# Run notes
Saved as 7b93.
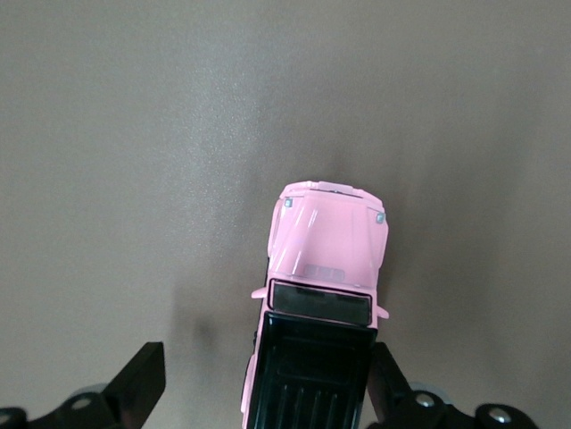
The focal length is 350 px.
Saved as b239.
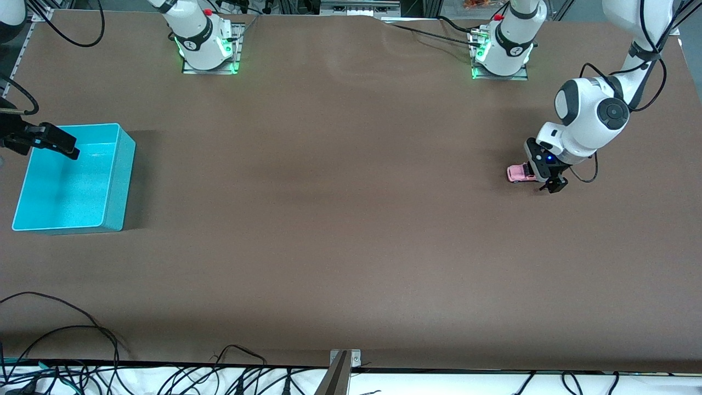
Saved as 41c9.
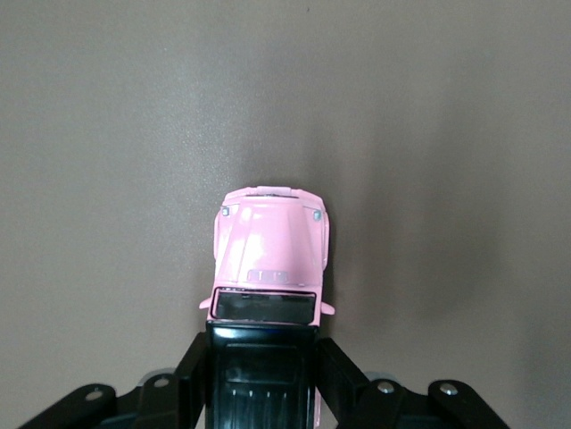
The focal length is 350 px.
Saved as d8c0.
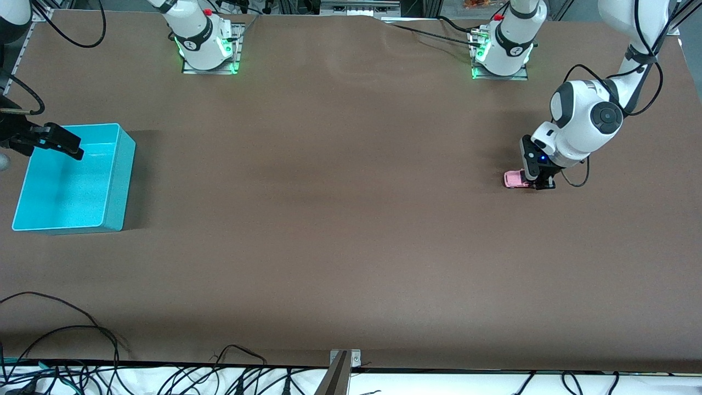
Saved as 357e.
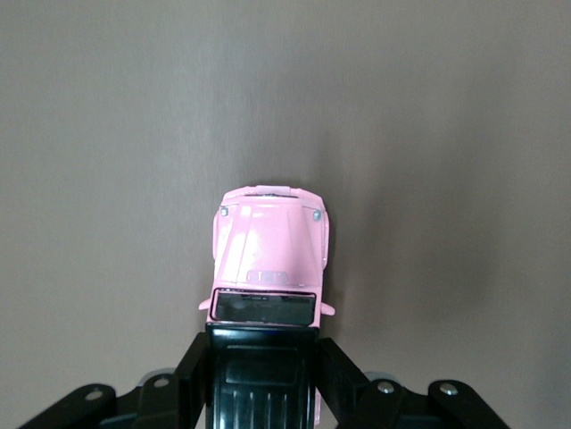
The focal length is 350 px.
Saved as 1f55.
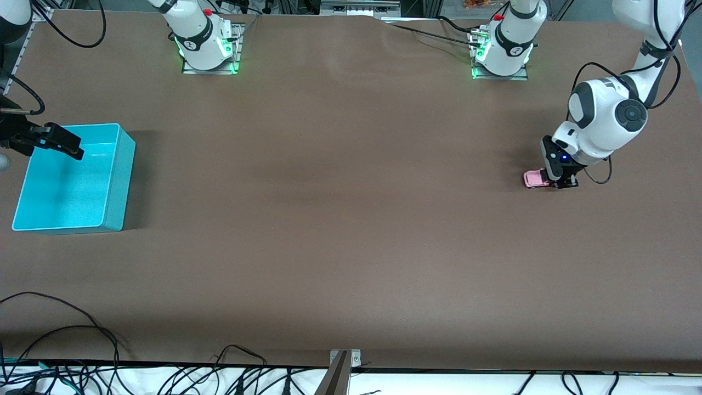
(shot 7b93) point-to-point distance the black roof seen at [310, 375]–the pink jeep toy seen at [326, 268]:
41 mm
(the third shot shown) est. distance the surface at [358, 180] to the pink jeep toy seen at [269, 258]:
65 mm
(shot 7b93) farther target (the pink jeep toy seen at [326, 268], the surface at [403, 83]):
the surface at [403, 83]
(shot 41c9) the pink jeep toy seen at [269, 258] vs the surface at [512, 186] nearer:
the pink jeep toy seen at [269, 258]
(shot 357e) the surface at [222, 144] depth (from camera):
168 mm
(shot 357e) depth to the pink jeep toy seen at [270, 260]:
136 mm
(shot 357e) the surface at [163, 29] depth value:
162 mm
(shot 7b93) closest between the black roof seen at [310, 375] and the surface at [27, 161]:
the black roof seen at [310, 375]
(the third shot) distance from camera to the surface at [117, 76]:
168 mm
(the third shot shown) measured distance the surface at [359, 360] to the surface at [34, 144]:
198 mm
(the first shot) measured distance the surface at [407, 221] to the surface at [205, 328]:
116 mm
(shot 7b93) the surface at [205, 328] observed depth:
179 mm
